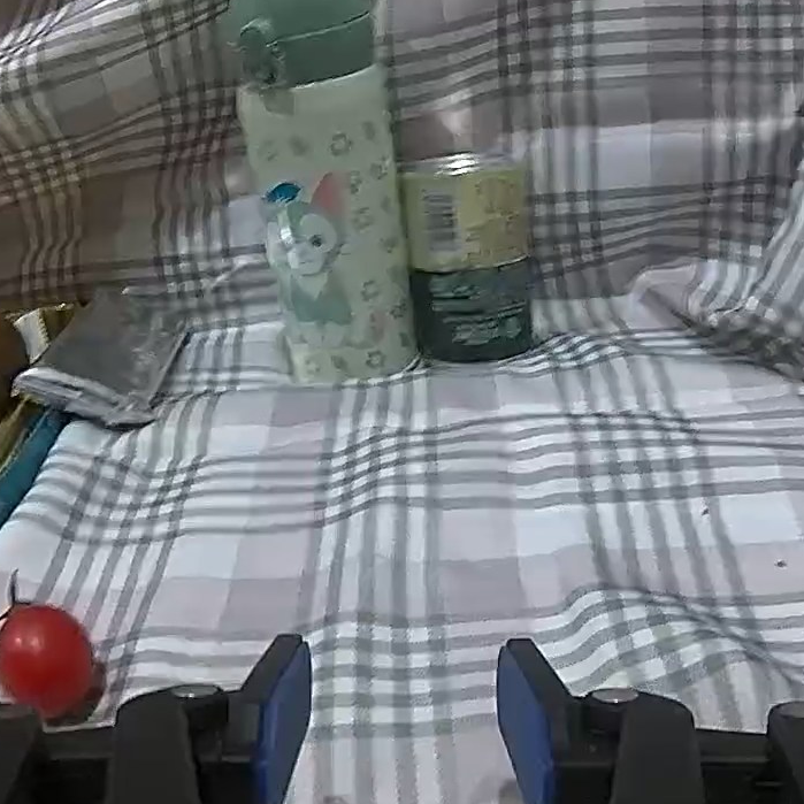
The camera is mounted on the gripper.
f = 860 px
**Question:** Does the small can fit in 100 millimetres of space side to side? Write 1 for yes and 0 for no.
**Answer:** 1

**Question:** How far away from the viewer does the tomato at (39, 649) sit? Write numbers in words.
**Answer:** two hundred thirty millimetres

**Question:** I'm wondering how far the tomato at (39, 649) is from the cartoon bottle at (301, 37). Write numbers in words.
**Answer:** two hundred forty-six millimetres

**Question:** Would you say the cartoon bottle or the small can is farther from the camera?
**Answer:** the small can

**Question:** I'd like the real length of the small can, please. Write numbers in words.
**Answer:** ninety-seven millimetres

